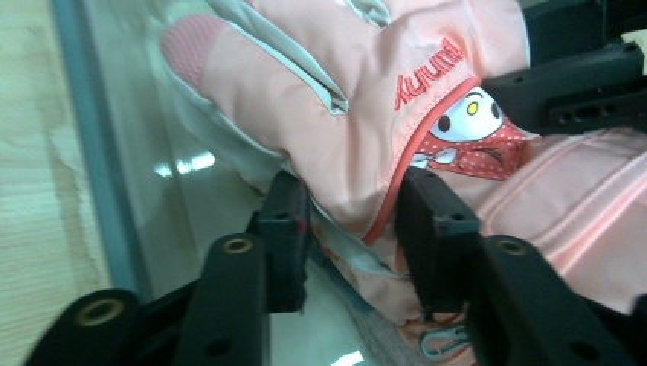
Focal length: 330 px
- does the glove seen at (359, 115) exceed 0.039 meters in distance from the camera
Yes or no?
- yes
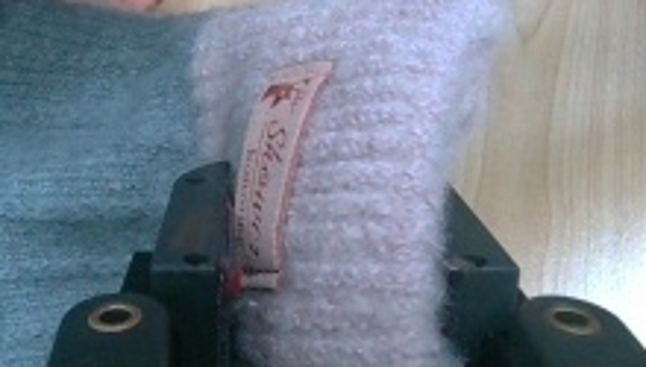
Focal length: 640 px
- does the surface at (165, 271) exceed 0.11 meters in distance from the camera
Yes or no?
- no
